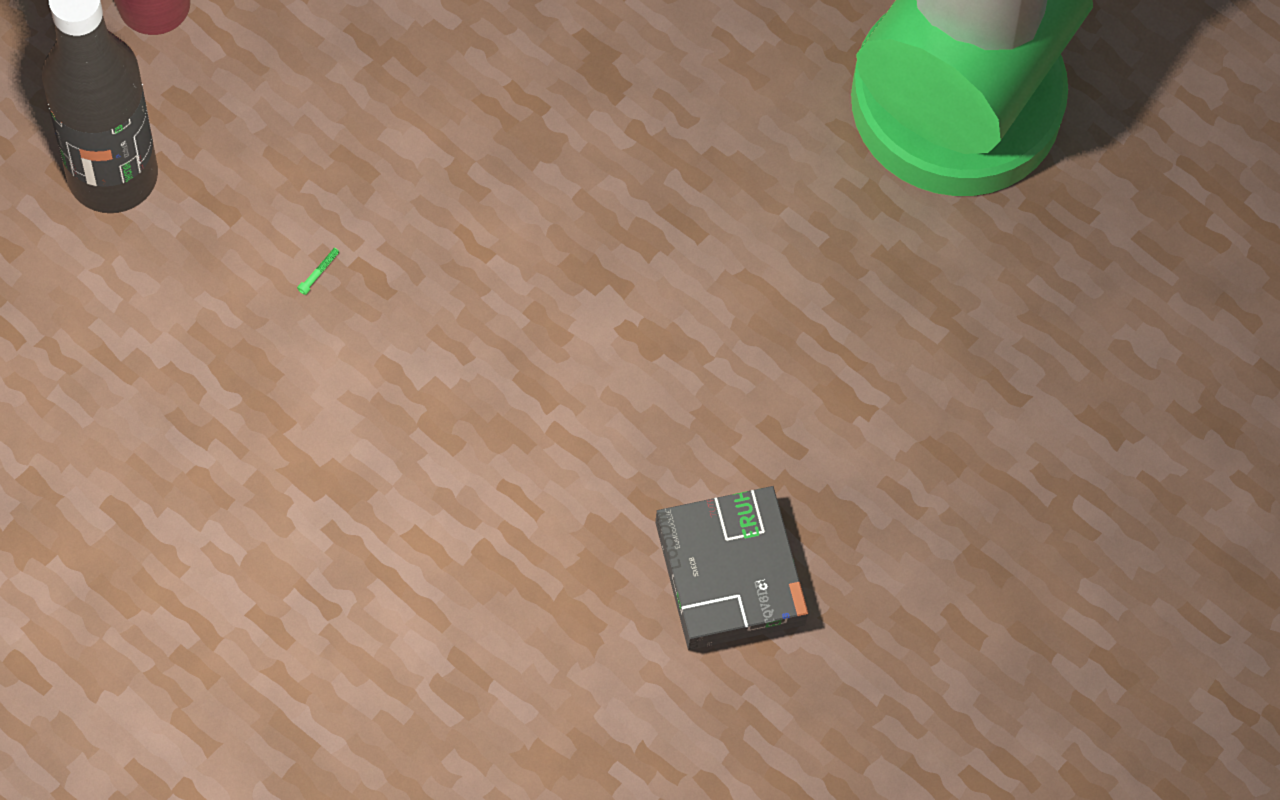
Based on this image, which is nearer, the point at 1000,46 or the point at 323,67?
the point at 1000,46

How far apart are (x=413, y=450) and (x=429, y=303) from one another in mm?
103

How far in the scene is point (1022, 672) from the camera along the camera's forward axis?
221.5 cm

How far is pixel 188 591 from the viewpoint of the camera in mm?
2214

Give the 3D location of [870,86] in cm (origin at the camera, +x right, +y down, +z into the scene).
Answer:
(14.9, -20.3, 228.8)

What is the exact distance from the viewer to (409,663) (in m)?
2.201

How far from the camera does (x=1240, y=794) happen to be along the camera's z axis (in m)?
2.190

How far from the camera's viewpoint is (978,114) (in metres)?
2.235

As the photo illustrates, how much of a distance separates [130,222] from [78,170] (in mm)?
63

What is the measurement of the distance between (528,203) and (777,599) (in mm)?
324

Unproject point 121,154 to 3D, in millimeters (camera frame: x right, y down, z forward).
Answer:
(-329, -156, 2242)

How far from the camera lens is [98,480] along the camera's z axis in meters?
2.240

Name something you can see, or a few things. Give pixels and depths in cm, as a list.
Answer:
- box [731, 567]: 220.9 cm

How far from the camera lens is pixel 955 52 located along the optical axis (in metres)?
2.209

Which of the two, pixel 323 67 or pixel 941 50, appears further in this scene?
pixel 323 67

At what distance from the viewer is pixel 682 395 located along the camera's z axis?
2278mm

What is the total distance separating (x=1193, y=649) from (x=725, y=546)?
0.302 meters
